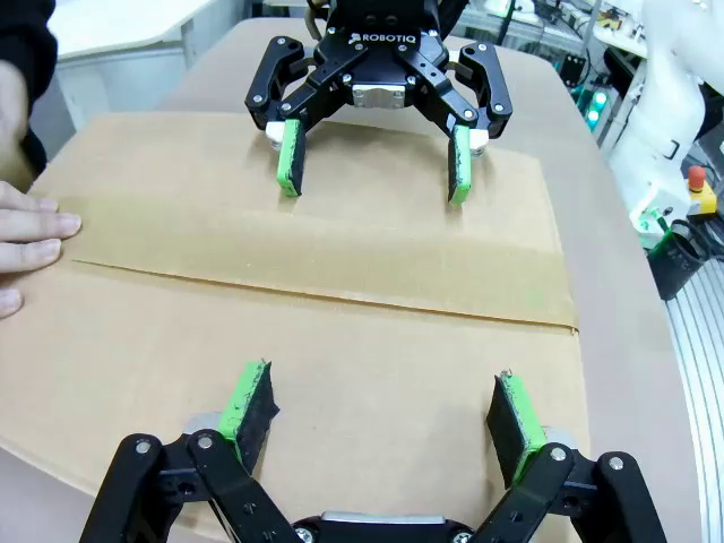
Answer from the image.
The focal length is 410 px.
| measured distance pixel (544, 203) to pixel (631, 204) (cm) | 46.9 |
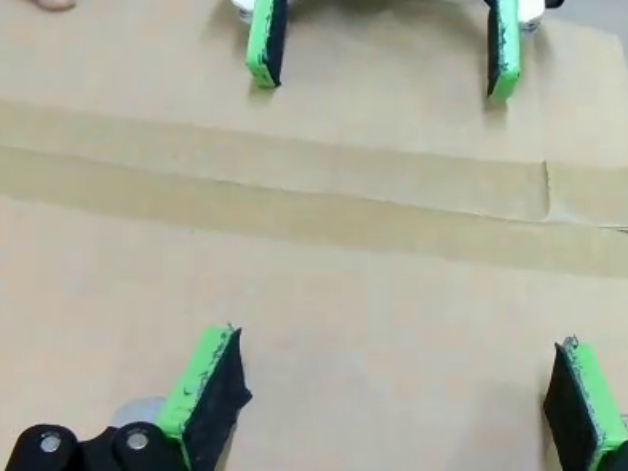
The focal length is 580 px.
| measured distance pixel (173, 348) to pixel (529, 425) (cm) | 9.6 |
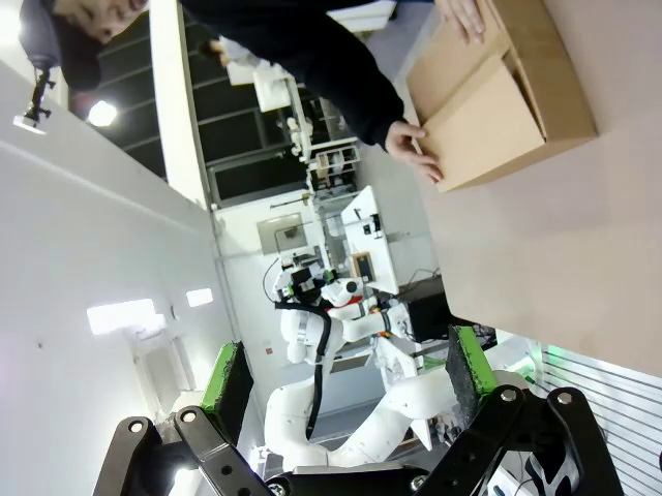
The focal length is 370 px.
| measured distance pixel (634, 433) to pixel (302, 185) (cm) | 521.0 |
